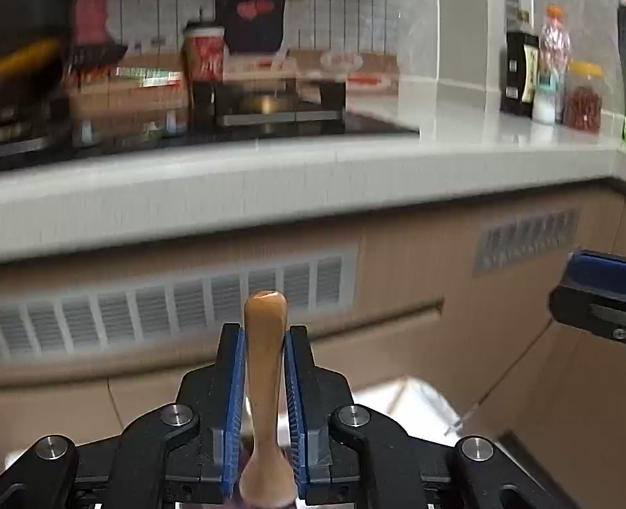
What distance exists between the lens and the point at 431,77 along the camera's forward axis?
1031mm

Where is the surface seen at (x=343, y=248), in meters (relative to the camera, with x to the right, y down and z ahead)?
(0.033, -0.006, 0.433)

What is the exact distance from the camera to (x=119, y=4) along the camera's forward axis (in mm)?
656

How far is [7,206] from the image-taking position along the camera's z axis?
0.828 feet

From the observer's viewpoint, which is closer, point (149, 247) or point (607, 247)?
point (149, 247)

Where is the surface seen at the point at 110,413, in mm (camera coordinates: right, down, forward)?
(-229, 190, 407)

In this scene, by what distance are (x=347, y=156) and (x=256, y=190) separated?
9.0 cm

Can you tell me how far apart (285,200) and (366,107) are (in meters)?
0.574

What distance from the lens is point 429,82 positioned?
1.034 m

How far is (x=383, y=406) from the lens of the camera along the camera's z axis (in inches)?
20.57

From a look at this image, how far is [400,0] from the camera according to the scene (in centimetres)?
89.8

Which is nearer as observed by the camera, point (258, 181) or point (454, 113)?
point (258, 181)

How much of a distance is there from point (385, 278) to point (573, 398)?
0.661 metres

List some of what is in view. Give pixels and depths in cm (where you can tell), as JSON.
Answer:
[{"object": "red cup", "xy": [204, 55], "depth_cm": 71.1}, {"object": "wooden spoon", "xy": [264, 396]}]

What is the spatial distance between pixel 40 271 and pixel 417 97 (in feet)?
3.177

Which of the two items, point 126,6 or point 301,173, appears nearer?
point 301,173

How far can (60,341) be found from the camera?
344mm

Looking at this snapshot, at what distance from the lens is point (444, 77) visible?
3.334 ft
